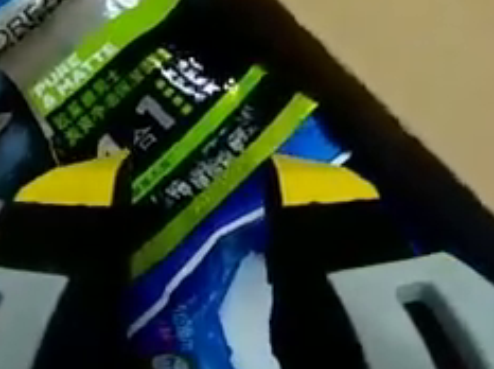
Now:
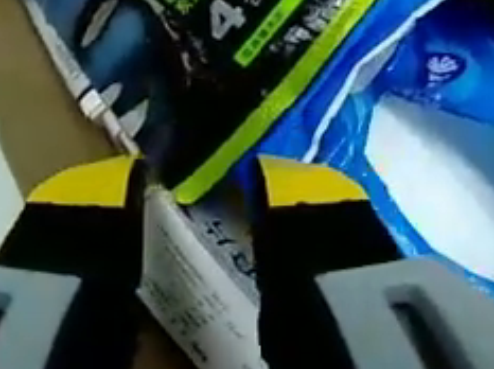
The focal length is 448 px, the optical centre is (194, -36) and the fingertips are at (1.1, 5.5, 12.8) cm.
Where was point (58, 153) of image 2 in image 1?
out of view
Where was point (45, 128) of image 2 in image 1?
out of view
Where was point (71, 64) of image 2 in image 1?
out of view
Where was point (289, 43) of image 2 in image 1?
[169, 196]
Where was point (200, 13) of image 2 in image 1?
[87, 147]
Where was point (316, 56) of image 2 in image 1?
[193, 214]
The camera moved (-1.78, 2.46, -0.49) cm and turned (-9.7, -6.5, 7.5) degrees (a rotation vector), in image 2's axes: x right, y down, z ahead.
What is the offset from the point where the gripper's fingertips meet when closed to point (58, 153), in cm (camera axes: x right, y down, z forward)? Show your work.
Match in image 1: out of view, so can't triangulate
Depth by eye ≈ 14.7 cm
Right of the camera ≈ -5.0 cm
Down from the camera ≈ 6.9 cm
From the fingertips = (right, down, depth) - fingertips = (-5.0, 6.9, 14.7) - (1.1, 5.5, 12.8) = (-6.1, 1.4, 1.9) cm
Between the fingers? no
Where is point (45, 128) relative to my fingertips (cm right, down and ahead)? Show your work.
Match in image 1: out of view, so can't triangulate
Depth by eye ≈ 15.4 cm
Right of the camera ≈ -5.6 cm
Down from the camera ≈ 6.2 cm
From the fingertips = (right, down, depth) - fingertips = (-5.6, 6.2, 15.4) - (1.1, 5.5, 12.8) = (-6.7, 0.7, 2.6) cm
Between the fingers? no
